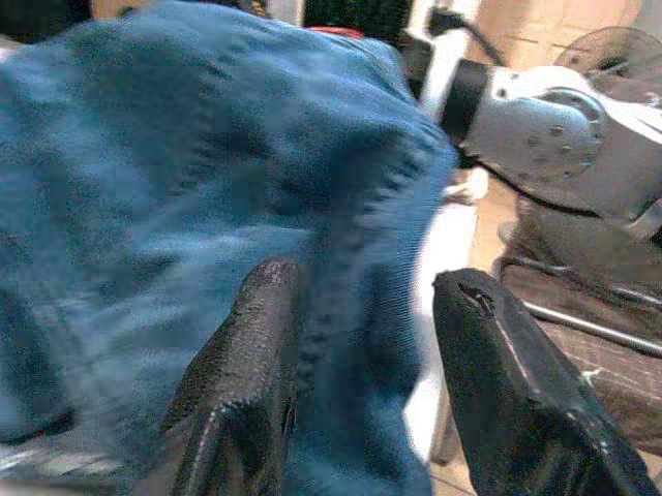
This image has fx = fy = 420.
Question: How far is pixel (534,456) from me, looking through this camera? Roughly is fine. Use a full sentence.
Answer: The depth of pixel (534,456) is 6 cm.

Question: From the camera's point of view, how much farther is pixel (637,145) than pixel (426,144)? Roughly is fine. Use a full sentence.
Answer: Depth-wise, pixel (637,145) exceeds pixel (426,144) by 7 cm.

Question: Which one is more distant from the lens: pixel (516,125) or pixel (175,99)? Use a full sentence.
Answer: Between pixel (516,125) and pixel (175,99), the greater distance from the camera belongs to pixel (516,125).

